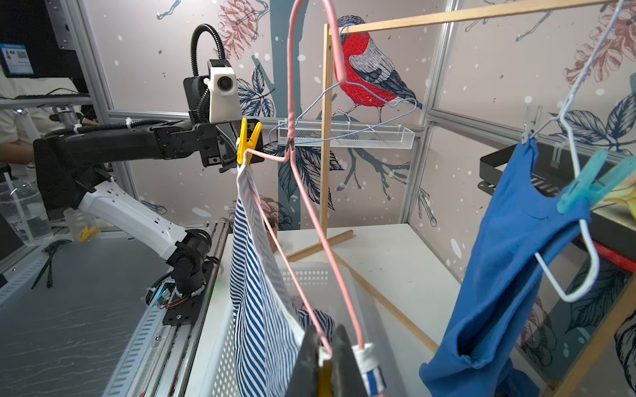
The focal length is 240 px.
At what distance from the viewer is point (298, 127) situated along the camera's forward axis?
0.797 meters

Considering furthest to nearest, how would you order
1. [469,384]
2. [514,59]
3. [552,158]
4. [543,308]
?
[514,59] → [543,308] → [552,158] → [469,384]

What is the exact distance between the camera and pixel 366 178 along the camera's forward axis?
95.9cm

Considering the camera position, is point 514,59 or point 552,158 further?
point 514,59

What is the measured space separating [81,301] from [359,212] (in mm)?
876

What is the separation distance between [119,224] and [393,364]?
62.9 cm

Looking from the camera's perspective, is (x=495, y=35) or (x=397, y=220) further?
(x=397, y=220)

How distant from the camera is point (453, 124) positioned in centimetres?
74.0

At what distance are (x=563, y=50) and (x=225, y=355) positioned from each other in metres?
0.863

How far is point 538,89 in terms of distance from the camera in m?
0.540

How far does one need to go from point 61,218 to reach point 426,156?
1.308 m

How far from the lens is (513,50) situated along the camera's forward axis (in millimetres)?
588

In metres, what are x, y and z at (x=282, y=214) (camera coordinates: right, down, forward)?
(-0.139, 0.060, 0.961)

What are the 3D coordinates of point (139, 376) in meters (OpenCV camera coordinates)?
(-0.337, 0.315, 0.465)

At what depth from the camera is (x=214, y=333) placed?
549mm

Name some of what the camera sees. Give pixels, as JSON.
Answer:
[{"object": "thin pink wire hanger", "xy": [291, 98]}]

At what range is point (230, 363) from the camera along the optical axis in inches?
16.95

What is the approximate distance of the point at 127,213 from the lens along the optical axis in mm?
506
